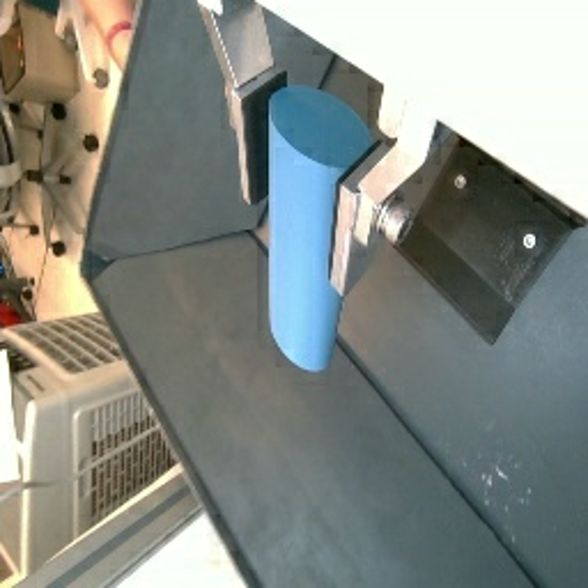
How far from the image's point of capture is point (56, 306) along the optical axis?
2.297 meters

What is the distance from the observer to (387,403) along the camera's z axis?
16.75 inches

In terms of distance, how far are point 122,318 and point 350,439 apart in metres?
0.315

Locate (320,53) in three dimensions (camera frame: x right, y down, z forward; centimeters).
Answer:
(3.9, -21.4, 42.3)

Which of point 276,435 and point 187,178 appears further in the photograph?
point 187,178

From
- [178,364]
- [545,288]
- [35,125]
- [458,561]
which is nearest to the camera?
[545,288]

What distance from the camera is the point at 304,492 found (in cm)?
38.6

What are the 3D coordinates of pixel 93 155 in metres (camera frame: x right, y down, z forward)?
(-1.068, -0.572, 1.954)

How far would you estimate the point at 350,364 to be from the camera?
1.432ft

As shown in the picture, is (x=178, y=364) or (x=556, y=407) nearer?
(x=556, y=407)

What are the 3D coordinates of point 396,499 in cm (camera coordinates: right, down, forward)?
(11.6, 16.4, 37.9)

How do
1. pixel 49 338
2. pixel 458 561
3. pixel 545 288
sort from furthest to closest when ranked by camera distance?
pixel 49 338, pixel 458 561, pixel 545 288

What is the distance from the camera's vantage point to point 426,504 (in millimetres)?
376

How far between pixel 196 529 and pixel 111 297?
0.834 ft

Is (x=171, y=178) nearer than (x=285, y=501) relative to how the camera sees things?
No

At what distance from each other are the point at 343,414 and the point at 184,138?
1.051 ft

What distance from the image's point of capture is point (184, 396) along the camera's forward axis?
1.417 ft

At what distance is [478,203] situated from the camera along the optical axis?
1.155 feet

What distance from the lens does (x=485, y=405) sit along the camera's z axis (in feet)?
1.207

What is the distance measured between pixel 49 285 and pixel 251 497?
2481 millimetres

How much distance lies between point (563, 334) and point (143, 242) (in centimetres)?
49.9

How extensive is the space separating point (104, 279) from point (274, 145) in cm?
45.5

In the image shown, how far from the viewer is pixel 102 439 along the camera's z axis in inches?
34.04
